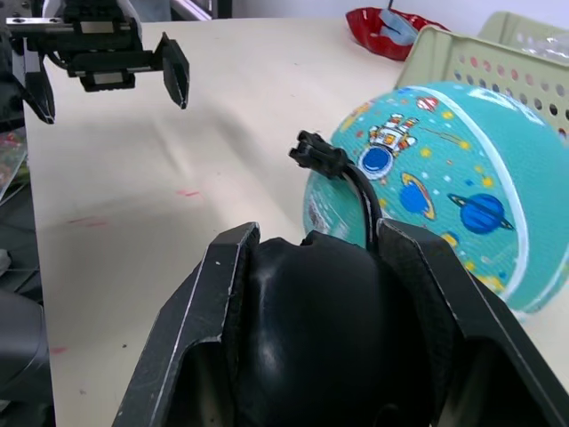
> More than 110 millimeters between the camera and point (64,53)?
Yes
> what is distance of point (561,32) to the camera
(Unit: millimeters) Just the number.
567
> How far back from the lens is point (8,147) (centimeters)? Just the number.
116.3
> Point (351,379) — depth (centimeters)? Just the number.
6.4
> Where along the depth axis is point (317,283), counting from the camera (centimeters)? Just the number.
7.3
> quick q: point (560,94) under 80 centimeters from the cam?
Yes
